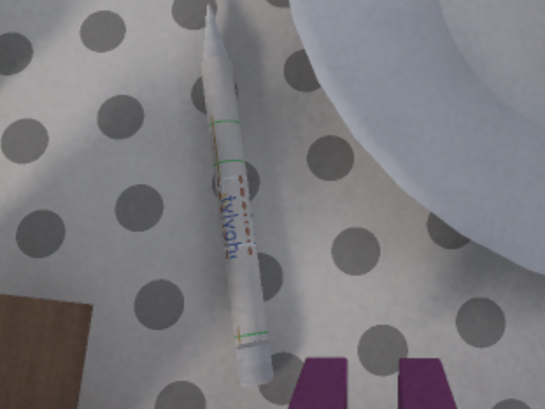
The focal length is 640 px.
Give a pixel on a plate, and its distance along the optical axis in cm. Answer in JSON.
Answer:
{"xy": [495, 78], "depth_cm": 15.4}

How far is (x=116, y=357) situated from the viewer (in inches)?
6.17

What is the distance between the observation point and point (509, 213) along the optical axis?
0.133 metres

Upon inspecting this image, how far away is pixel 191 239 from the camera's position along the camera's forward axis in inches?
6.30

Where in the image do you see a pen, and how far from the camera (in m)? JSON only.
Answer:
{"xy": [235, 211], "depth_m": 0.152}

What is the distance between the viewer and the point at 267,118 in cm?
16.4

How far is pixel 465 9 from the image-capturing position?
159mm

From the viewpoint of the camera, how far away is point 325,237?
0.512ft

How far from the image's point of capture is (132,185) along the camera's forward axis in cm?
16.5
